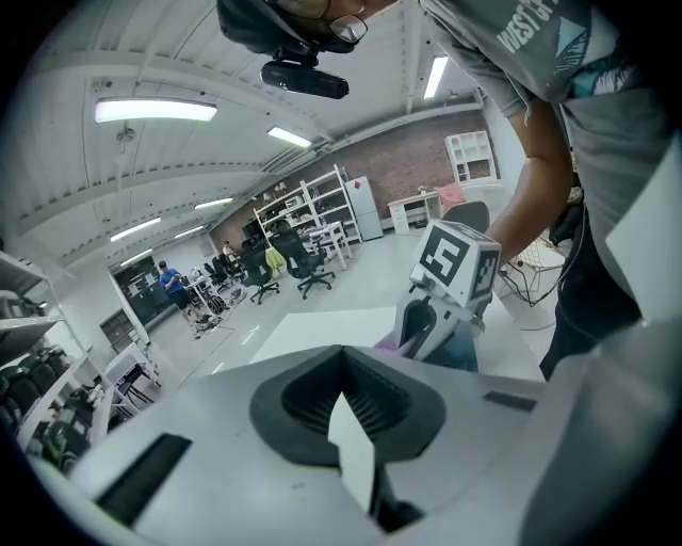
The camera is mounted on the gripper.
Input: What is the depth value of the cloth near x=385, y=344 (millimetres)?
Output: 242
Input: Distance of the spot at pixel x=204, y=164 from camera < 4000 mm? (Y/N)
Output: Y.
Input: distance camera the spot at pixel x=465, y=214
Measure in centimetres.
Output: 93.9
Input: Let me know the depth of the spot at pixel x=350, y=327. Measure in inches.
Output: 14.7
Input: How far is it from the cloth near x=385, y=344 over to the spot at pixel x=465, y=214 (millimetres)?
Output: 1184
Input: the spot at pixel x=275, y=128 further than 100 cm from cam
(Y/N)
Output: Y.
